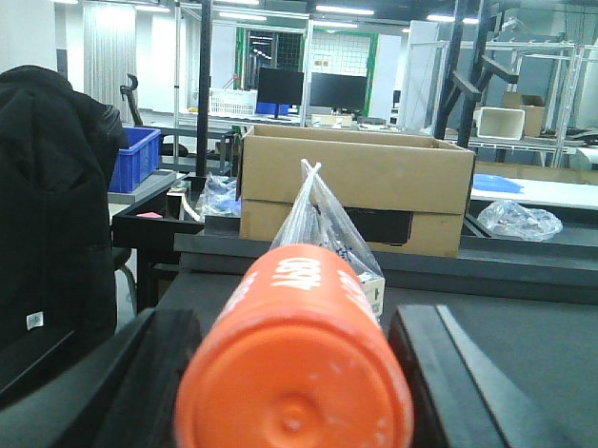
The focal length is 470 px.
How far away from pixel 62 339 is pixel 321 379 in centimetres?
90.5

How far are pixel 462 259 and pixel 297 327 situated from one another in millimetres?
922

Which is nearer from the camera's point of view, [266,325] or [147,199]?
[266,325]

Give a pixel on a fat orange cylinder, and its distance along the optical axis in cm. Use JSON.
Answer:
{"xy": [298, 362], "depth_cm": 8.1}

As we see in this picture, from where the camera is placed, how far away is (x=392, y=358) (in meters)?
0.08

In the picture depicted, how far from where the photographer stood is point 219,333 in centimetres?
8.5

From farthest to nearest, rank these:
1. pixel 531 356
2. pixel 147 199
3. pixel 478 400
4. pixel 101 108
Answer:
pixel 147 199, pixel 101 108, pixel 531 356, pixel 478 400

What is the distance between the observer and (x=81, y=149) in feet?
3.10

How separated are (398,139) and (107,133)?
2.134ft

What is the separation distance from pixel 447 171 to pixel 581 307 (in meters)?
0.38

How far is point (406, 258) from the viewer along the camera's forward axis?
0.94m

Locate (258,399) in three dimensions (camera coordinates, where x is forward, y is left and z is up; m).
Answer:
(0.080, 0.007, -0.029)

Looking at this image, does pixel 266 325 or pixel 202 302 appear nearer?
pixel 266 325

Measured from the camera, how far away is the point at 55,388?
0.07 m

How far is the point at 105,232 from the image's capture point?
3.287ft

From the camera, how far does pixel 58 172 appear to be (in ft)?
3.00

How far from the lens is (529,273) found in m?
0.96

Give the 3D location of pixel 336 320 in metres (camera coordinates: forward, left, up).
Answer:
(0.084, -0.007, -0.017)
